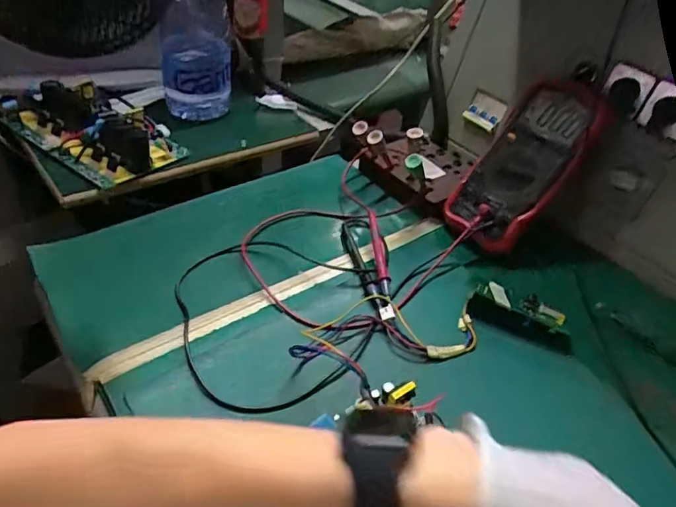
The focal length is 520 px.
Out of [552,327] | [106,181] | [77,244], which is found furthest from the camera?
[106,181]

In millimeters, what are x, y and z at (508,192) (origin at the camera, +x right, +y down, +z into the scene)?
(193, -69, 587)

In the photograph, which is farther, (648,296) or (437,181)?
(437,181)

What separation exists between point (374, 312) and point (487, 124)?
1.145ft

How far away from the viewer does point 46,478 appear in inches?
9.68

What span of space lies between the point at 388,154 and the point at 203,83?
314 millimetres

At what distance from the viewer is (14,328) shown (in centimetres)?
111.4

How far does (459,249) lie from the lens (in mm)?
571

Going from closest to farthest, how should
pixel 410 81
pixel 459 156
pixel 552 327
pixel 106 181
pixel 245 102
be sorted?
pixel 552 327 → pixel 106 181 → pixel 459 156 → pixel 245 102 → pixel 410 81

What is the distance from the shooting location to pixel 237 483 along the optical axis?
248 mm

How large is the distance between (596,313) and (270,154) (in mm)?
512

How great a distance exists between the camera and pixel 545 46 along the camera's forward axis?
1.893 ft

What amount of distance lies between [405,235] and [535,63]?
0.244 m

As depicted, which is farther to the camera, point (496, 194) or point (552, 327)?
point (496, 194)

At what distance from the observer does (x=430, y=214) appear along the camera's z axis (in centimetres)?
62.6

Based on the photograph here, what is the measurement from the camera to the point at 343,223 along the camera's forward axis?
0.617 meters

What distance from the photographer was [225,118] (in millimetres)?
852

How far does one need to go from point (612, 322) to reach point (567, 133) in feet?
0.669

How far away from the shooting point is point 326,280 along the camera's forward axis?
1.789 ft

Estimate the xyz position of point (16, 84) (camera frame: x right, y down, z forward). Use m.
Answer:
(-0.531, -0.280, 0.859)

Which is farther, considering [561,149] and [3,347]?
[3,347]

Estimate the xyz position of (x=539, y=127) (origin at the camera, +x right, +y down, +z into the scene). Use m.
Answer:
(0.223, -0.140, 0.576)

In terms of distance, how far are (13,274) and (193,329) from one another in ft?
2.559
